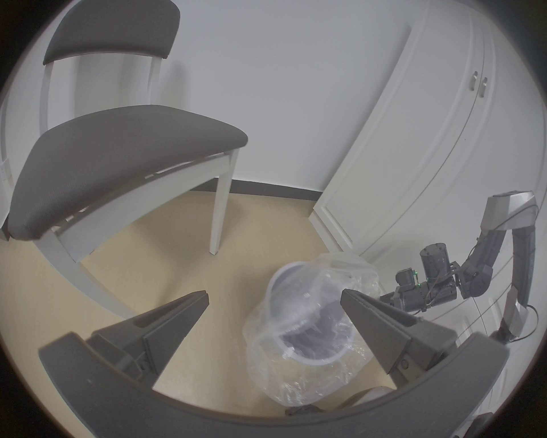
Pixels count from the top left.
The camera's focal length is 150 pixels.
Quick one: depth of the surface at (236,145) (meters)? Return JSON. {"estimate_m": 0.25}
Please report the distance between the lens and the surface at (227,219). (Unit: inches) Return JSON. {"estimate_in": 27}
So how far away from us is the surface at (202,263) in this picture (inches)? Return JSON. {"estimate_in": 19}
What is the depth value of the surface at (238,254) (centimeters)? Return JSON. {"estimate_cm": 57}
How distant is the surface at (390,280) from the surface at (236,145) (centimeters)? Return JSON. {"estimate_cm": 70}
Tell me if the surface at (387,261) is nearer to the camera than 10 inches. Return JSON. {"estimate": false}
